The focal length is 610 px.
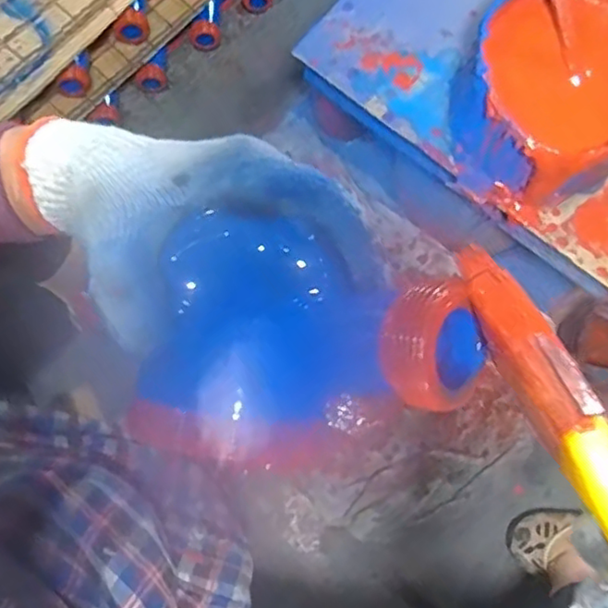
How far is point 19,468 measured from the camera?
1.234ft

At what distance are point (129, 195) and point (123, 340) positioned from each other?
58 mm

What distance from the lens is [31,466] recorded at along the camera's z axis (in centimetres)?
38.0

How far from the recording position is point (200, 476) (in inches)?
20.74

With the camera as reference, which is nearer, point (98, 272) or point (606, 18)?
point (98, 272)

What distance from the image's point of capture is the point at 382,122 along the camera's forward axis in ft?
1.858

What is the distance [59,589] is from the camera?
1.079ft

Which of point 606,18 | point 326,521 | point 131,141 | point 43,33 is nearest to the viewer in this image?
point 131,141

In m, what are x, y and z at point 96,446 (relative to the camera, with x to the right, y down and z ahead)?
(-0.155, 0.107, 0.453)

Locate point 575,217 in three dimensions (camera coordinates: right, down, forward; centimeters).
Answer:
(23.6, -7.5, 53.7)

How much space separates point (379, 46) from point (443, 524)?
508 millimetres

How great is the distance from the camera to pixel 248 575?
45.3cm

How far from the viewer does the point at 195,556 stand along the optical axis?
1.498 feet

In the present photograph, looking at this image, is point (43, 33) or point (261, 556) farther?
point (261, 556)

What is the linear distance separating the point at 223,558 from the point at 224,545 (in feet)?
0.046

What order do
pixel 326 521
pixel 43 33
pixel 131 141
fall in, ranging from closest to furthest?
pixel 131 141 < pixel 43 33 < pixel 326 521

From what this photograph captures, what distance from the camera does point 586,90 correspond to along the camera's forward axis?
19.92 inches

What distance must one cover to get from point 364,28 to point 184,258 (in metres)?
0.433

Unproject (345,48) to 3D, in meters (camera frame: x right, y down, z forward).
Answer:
(0.038, -0.238, 0.573)

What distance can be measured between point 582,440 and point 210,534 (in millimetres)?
379

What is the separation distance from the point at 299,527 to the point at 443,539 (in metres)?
0.163

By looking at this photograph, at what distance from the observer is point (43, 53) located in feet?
2.044

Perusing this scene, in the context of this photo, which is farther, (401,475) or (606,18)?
(401,475)
